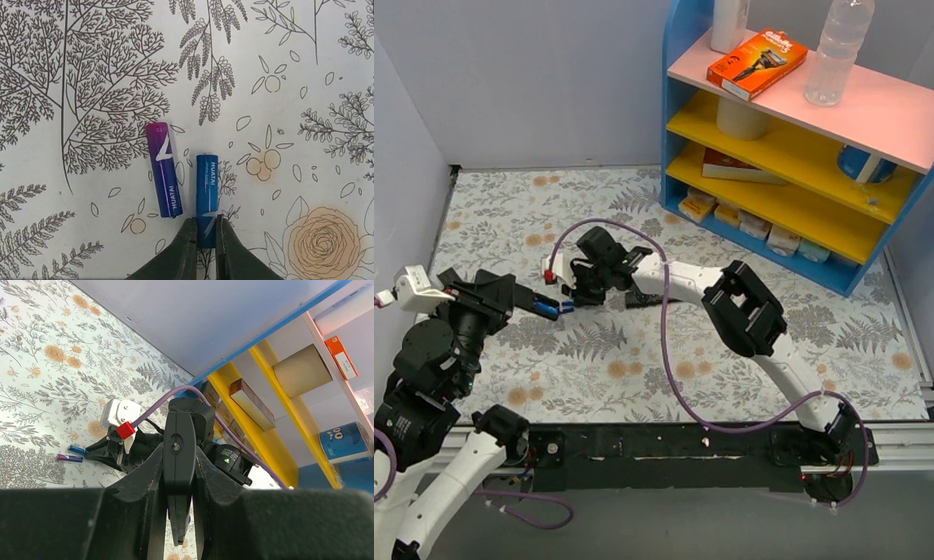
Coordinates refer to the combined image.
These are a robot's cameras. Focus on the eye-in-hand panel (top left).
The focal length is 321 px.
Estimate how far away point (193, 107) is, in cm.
15.2
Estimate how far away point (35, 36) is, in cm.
14.5
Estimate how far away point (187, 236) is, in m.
0.117
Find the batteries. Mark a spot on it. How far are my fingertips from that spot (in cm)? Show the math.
Where the fingertips would meet: pixel (207, 225), depth ~ 14.9 cm
Batteries: pixel (163, 185), depth ~ 14.4 cm
Ahead = object depth - fingertip depth = 14.4 - 14.9 = -0.5 cm
Right of the fingertips ~ -2.0 cm
Down from the fingertips ~ -1.9 cm
Straight-line distance = sqrt(ahead**2 + right**2 + down**2) = sqrt((-0.5)**2 + (-2.0)**2 + (-1.9)**2) = 2.8 cm
